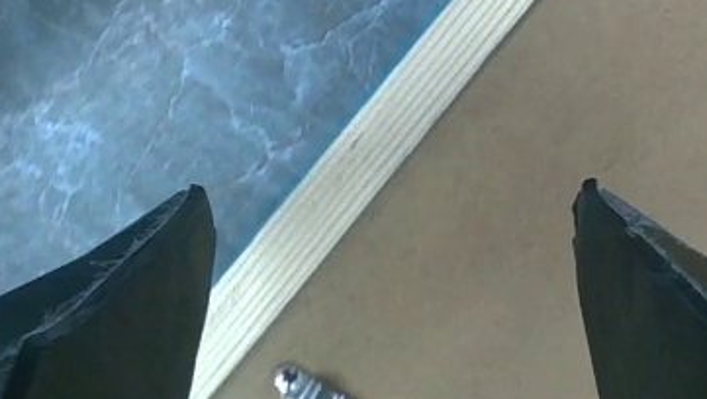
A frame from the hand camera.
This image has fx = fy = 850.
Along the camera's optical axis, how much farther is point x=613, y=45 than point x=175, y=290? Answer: about 7.2 cm
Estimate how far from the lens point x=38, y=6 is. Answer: about 20.2 cm
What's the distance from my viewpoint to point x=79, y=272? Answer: about 10.7 cm
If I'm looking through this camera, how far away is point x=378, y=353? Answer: about 20.5 cm
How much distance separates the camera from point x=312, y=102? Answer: about 20.7 cm
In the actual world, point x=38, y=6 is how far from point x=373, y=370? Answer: about 11.7 cm
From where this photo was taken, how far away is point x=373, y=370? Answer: about 20.6 cm
